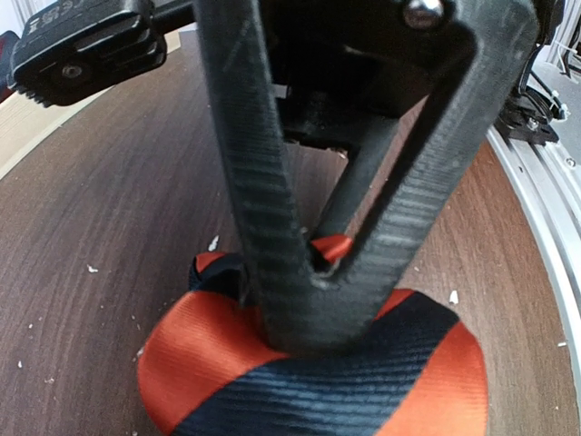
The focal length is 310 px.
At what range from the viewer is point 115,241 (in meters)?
0.145

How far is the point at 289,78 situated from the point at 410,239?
0.245 feet

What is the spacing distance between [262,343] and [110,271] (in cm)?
12.3

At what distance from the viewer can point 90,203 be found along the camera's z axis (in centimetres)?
16.3

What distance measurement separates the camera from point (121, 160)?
0.612 ft

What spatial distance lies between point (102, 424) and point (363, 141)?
0.157 metres

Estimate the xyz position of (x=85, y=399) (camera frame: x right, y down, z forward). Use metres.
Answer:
(-0.091, 0.074, 0.095)

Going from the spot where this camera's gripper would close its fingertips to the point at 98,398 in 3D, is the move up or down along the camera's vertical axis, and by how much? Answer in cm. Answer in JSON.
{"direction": "down", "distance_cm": 1.9}

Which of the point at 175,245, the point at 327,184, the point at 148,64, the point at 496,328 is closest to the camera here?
the point at 148,64

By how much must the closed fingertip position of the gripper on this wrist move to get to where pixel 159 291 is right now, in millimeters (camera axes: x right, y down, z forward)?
(-65, -24, 36)

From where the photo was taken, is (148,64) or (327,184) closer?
(148,64)

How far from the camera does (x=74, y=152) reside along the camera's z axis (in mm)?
197

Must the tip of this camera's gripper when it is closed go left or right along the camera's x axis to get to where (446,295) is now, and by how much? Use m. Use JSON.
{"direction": "right", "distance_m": 0.067}

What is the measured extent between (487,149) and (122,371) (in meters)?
0.264

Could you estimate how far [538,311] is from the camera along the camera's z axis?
119mm

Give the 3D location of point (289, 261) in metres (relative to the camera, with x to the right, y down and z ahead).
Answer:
(-0.001, 0.005, 0.047)

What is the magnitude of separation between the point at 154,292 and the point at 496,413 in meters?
0.159

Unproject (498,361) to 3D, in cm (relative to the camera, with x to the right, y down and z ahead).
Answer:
(8.8, 5.9, 10.6)

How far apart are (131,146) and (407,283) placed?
20.1 centimetres

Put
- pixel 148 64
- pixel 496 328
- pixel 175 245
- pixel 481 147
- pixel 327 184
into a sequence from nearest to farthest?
pixel 148 64 < pixel 496 328 < pixel 175 245 < pixel 327 184 < pixel 481 147

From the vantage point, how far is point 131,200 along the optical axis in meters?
0.163

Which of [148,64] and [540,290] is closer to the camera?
[148,64]

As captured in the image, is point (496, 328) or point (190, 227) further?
point (190, 227)

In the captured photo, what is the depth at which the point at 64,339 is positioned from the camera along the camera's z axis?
0.110m

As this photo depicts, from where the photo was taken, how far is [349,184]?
112 millimetres

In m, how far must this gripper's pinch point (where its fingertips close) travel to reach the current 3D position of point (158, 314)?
0.070

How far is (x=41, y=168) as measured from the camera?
187 millimetres
